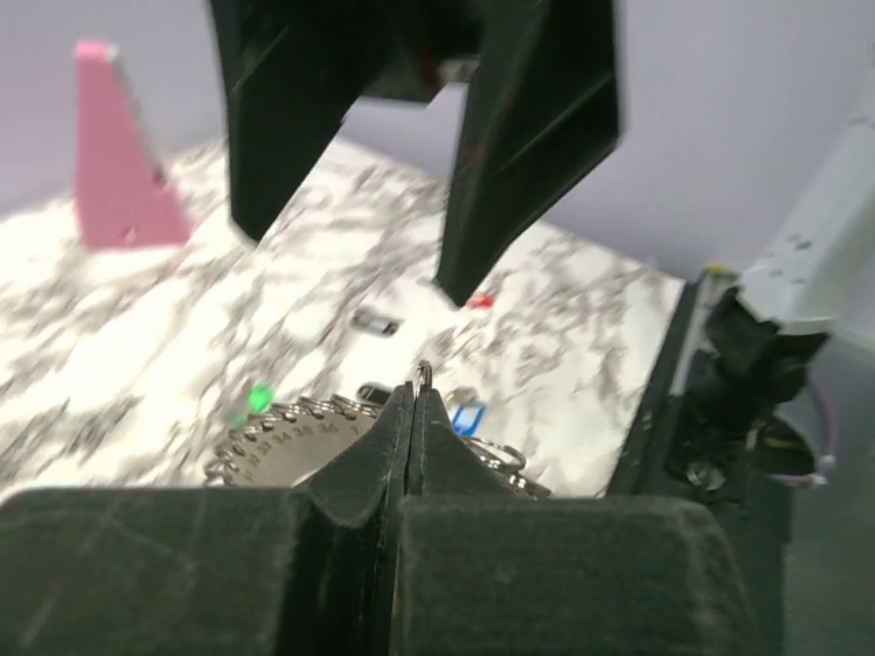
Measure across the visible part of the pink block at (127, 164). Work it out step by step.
Real span ~ 20.2 cm
Endpoints: (115, 48), (137, 248)
Apparent span = sqrt((137 - 115)**2 + (248 - 48)**2) = 201 px
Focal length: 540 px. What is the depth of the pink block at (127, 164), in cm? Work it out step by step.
Depth = focal length * real span / apparent span = 540 * 20.2 / 201 = 54.3 cm
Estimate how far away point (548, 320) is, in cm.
62.7
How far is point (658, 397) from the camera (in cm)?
56.5
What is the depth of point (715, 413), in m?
0.514
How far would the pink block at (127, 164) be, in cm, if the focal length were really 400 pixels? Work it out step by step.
Depth = focal length * real span / apparent span = 400 * 20.2 / 201 = 40.2 cm
